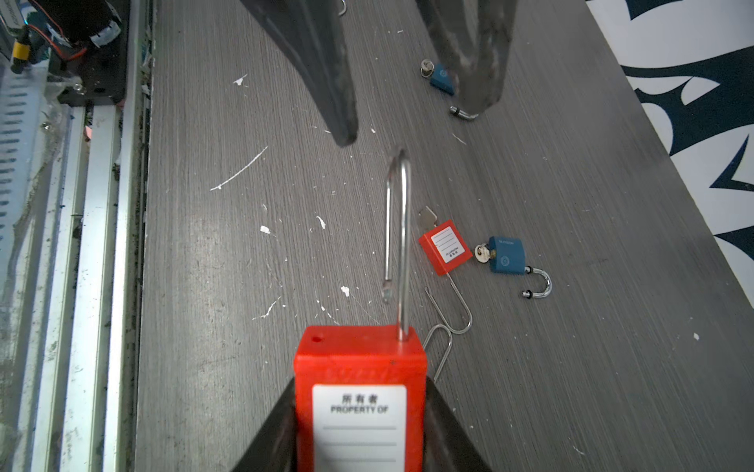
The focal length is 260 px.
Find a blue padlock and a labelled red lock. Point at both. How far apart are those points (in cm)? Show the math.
Blue padlock: pixel (501, 251), depth ≈ 29.8 cm
Labelled red lock: pixel (443, 244), depth ≈ 28.4 cm
Offset across the image ≈ 7.0 cm
Depth offset = 29.8 - 28.4 = 1.4 cm
Distance = √(offset across the image² + depth offset²) = √(7.0² + 1.4²) = 7.1 cm
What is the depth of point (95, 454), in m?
0.21
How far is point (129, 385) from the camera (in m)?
0.23
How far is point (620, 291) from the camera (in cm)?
32.2
